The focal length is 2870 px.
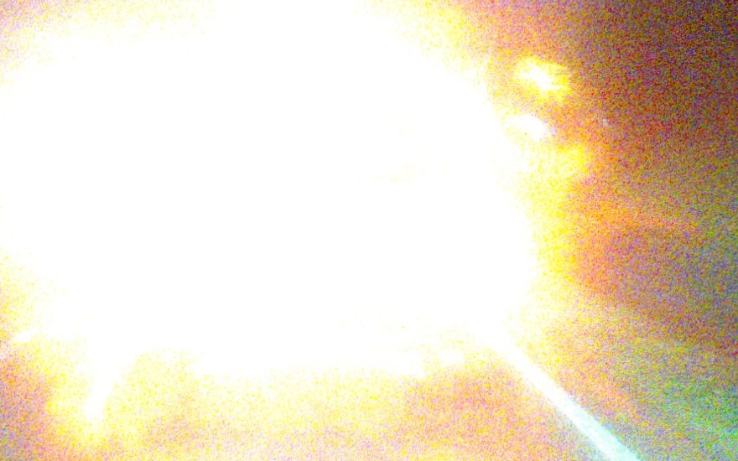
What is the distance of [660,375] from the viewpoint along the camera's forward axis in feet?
53.2

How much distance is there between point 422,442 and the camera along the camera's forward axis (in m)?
14.3

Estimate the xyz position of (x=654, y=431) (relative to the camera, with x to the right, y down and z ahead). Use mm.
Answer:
(1406, 986, 14164)

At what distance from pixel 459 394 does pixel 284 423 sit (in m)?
0.89

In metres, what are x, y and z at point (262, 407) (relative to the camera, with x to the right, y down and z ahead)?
(-0.54, 0.89, 14.55)

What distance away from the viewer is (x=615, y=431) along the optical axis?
14352mm

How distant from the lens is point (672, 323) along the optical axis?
20142 mm

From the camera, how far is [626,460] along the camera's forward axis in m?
13.3

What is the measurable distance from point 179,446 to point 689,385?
2.85 meters

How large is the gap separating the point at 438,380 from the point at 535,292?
67 cm

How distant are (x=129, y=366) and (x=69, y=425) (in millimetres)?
659

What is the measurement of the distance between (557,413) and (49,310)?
265cm

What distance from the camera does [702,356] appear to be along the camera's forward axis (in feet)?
55.2

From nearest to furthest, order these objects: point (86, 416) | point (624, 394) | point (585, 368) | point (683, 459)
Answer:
point (683, 459) < point (86, 416) < point (624, 394) < point (585, 368)

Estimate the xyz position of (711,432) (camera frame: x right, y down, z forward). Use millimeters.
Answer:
(1636, 959, 13733)

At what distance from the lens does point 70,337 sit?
14.4 m

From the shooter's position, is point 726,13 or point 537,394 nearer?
point 537,394

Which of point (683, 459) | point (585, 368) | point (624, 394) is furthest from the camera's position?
point (585, 368)

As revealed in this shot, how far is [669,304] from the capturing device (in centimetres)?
2179

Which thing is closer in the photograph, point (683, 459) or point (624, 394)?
point (683, 459)

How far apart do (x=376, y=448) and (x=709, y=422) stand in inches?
66.4

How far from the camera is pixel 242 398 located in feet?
47.8

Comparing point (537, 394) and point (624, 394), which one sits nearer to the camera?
point (537, 394)
